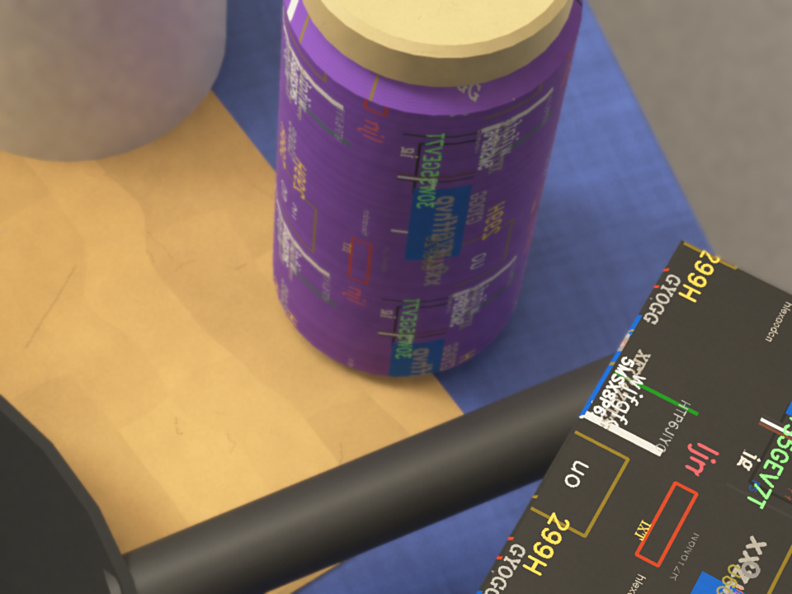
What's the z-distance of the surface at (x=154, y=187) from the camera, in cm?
About 65.6 centimeters
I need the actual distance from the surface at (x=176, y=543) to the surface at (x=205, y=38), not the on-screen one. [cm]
About 16.3 centimeters
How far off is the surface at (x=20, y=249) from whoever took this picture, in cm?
About 64.3 centimeters
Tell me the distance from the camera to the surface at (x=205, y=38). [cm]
About 64.8 centimeters
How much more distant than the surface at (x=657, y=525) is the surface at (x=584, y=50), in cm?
About 31.6 centimeters
